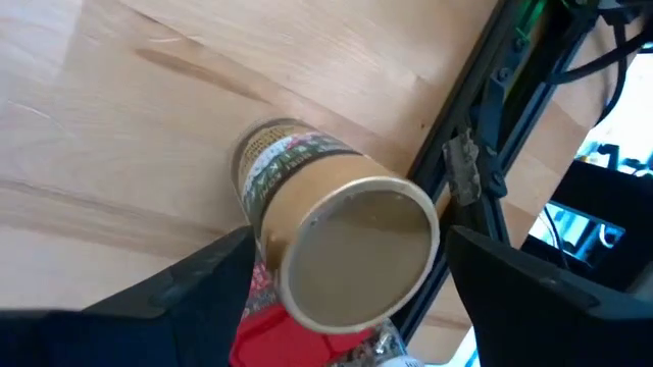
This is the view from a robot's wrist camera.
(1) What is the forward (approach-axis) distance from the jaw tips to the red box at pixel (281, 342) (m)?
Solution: Roughly 0.016 meters ahead of the tips.
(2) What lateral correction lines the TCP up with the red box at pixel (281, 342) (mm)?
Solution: Just about 30 millimeters to the left.
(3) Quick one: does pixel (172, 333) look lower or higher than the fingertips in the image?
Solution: In the image, pixel (172, 333) appears lower than the fingertips.
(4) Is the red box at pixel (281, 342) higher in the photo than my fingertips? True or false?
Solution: False.
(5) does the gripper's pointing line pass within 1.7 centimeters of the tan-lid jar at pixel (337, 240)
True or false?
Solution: true
